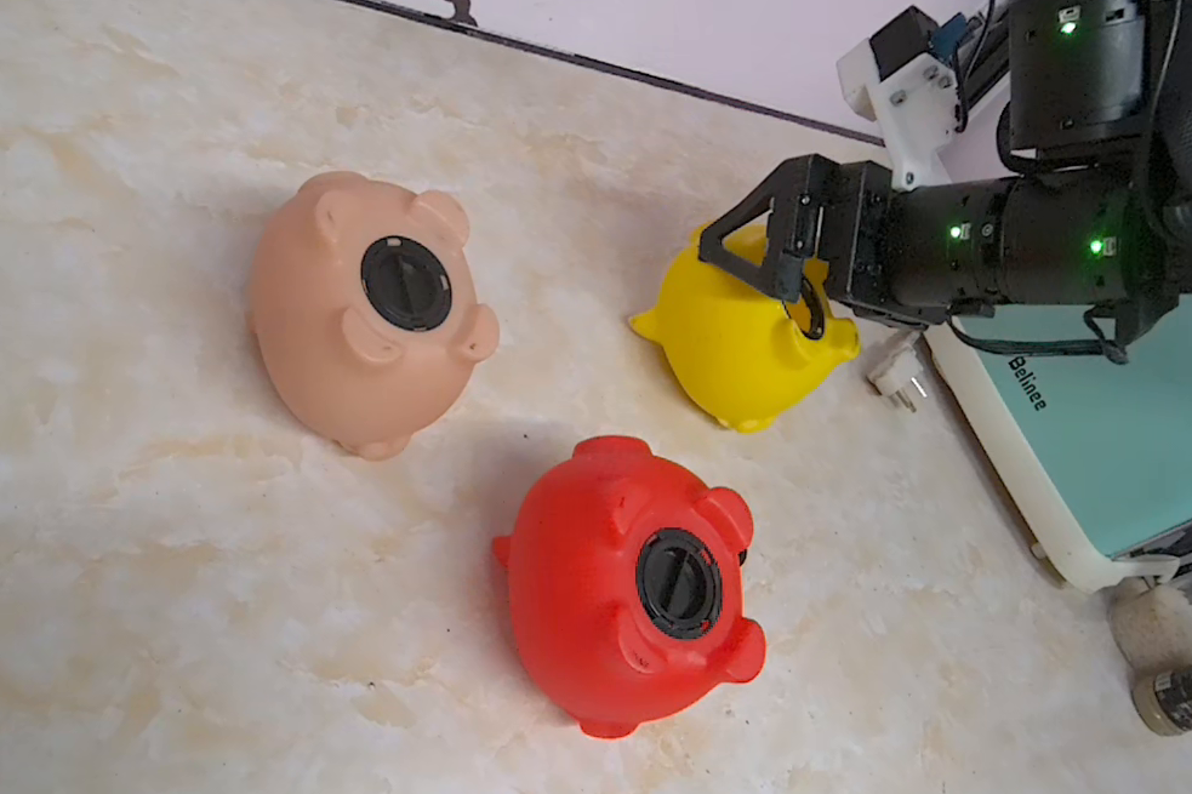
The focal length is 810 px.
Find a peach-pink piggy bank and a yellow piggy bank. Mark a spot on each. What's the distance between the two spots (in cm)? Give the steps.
Peach-pink piggy bank: at (371, 319), depth ≈ 33.7 cm
Yellow piggy bank: at (742, 354), depth ≈ 46.6 cm
Difference across the image ≈ 19.4 cm
Depth difference = 46.6 - 33.7 = 12.9 cm
Straight-line distance = √(difference across the image² + depth difference²) = √(19.4² + 12.9²) = 23.3 cm
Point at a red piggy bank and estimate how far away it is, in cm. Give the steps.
Pixel: (621, 552)
Opposite edges: (512, 609), (743, 556)
Size in pixels = √((743 - 512)² + (609 - 556)²) = 237 px
Actual size ≈ 10.2 cm
Distance from the camera = focal length × actual size / size in pixels = 810 × 10.2 / 237 = 34.9 cm
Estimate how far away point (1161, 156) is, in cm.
32.3
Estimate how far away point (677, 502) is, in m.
0.343
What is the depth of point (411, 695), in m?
0.364
